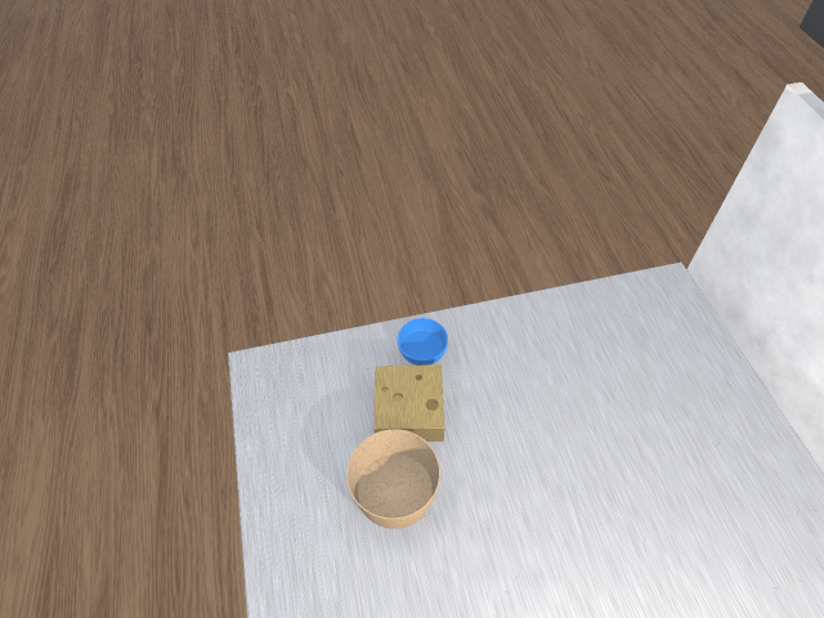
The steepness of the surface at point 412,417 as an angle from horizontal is 0°.
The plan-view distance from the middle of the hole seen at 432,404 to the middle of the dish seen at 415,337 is 11 cm.
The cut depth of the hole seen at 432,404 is 1 cm.
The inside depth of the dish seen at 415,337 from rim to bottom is 2 cm.
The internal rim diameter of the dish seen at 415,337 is 7 cm.
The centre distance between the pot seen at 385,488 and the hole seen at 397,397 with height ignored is 11 cm.
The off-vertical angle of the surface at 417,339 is 89°.
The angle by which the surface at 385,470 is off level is 0°.
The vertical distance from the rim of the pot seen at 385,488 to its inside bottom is 6 cm.
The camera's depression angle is 53°.
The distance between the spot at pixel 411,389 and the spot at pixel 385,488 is 13 cm.
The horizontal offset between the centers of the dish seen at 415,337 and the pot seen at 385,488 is 21 cm.
